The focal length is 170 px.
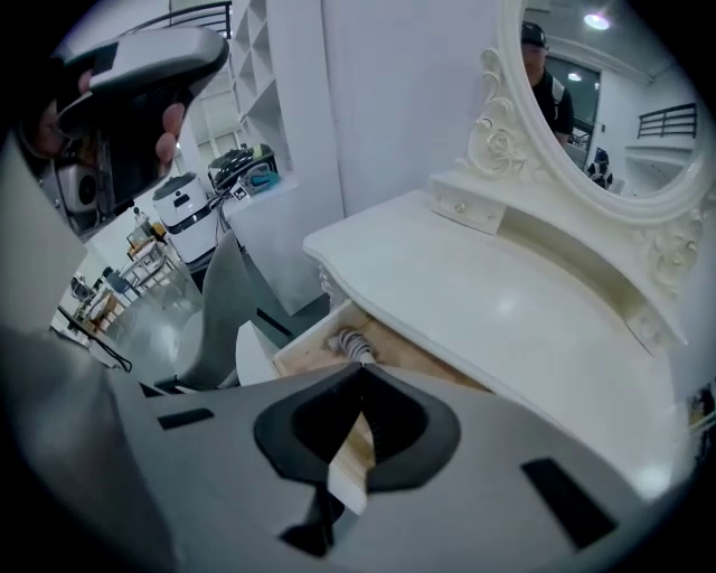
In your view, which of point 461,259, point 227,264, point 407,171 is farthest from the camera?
point 407,171

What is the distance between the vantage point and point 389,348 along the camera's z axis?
29.8cm

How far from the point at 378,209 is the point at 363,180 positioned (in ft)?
1.321

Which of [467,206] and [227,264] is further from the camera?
[227,264]

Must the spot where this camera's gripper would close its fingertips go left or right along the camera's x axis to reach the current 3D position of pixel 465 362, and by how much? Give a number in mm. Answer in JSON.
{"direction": "right", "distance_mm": 123}

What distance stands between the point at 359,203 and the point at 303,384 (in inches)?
33.56

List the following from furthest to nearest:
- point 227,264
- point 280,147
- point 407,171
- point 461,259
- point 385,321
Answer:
point 280,147
point 407,171
point 227,264
point 461,259
point 385,321

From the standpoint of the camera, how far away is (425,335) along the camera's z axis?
0.185m

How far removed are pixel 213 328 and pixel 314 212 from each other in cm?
71.8

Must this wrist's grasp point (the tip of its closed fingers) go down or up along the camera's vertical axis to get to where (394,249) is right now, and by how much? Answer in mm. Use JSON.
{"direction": "up", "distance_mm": 112}

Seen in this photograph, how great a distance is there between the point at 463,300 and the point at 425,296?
54 mm

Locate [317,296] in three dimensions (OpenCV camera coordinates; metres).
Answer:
(-0.330, 0.102, 1.217)

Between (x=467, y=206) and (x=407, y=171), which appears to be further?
(x=407, y=171)

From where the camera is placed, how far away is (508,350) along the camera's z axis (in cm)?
15.4

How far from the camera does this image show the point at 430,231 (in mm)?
322

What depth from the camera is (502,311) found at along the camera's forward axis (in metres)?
0.188

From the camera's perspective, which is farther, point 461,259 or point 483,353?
point 461,259

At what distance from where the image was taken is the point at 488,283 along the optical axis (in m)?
0.221

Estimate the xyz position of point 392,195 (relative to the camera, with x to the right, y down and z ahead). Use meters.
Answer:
(0.121, -0.346, 0.621)

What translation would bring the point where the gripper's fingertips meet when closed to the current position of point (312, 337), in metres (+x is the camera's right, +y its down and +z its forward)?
(-0.073, 0.037, 0.155)

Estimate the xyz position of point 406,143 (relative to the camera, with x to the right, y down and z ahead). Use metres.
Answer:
(0.147, -0.455, 0.451)

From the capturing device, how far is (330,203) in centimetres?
85.4

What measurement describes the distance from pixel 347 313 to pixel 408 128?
583mm

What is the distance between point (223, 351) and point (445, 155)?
2.652ft

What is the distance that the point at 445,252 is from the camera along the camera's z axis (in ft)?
0.902

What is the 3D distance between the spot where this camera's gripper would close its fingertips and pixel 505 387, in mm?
175

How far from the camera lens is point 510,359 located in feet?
0.480
